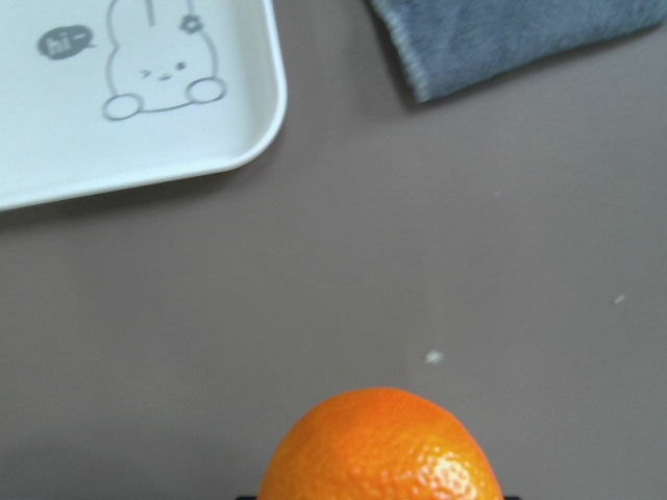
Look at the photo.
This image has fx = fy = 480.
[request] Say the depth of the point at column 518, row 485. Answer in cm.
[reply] Approximately 20.7 centimeters.
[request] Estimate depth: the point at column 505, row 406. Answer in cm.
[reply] Approximately 21.0 centimeters.
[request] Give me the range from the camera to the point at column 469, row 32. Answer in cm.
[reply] Approximately 20.8 centimeters.
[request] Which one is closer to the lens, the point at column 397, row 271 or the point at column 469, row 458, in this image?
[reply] The point at column 469, row 458.
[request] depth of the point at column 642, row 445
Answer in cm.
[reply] Approximately 20.5 centimeters.
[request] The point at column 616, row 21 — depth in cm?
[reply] Approximately 20.6 centimeters.
